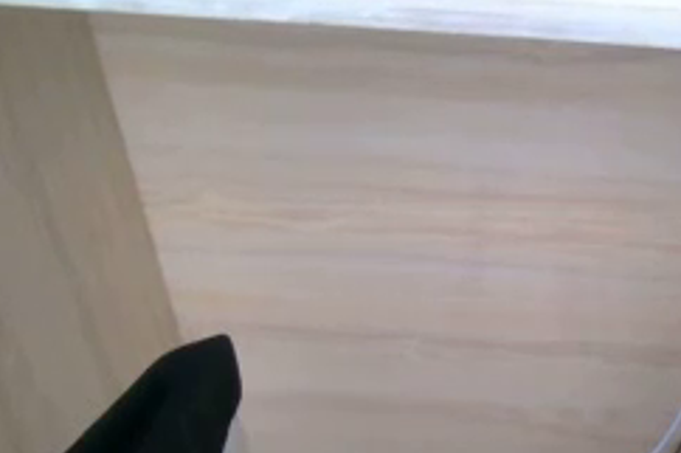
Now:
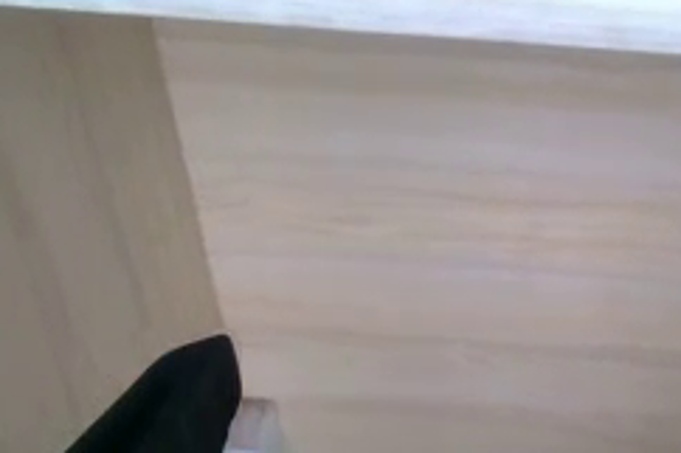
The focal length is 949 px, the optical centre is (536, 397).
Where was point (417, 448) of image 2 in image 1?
[376, 444]
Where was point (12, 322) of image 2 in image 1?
out of view
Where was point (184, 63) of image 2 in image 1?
[123, 58]
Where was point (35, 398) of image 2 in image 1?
out of view
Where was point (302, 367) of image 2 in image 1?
[257, 363]
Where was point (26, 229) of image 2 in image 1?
out of view
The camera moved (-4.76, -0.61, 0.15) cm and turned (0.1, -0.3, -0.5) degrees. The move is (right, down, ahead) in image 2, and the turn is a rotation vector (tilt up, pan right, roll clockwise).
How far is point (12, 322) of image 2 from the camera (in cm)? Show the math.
In image 1: out of view, so can't triangulate
Depth by eye ≈ 61.0 cm
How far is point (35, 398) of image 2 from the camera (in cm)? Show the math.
In image 1: out of view, so can't triangulate
Depth by eye ≈ 64.6 cm
